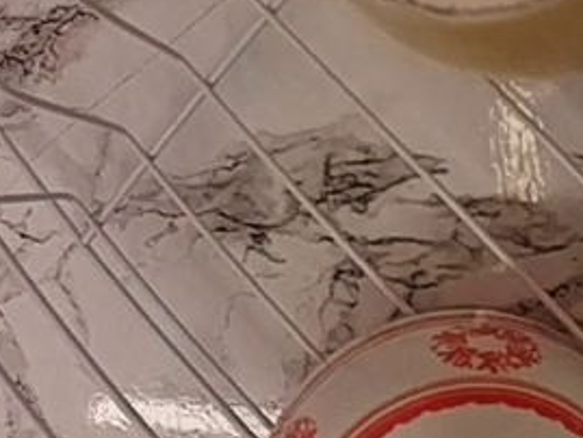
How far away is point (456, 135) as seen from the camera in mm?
218

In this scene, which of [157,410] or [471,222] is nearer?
[471,222]

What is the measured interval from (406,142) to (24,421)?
207 millimetres

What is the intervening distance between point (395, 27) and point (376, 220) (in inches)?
5.12

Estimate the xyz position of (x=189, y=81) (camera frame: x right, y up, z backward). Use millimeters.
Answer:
(-35, 47, -251)

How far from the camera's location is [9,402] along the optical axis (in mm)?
310

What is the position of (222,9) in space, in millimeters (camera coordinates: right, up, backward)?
(-24, 69, -243)

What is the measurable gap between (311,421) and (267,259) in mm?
81

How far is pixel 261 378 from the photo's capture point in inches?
10.08

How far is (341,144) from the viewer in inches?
9.17

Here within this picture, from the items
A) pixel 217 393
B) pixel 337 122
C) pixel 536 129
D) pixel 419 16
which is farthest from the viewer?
pixel 217 393

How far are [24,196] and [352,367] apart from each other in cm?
16.6

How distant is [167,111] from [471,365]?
14.2 centimetres

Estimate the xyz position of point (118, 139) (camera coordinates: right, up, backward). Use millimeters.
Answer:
(-63, 28, -266)

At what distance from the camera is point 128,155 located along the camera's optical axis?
265 mm

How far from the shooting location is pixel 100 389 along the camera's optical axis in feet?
0.939

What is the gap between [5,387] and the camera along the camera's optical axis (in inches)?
12.17

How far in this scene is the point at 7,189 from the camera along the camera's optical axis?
0.292 metres

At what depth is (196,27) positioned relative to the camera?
24.8cm

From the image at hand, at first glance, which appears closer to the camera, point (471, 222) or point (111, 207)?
point (471, 222)

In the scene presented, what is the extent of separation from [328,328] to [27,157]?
0.454ft

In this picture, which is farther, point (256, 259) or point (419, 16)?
point (256, 259)

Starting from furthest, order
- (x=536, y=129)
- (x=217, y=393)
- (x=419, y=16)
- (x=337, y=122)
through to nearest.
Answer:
(x=217, y=393) → (x=337, y=122) → (x=536, y=129) → (x=419, y=16)
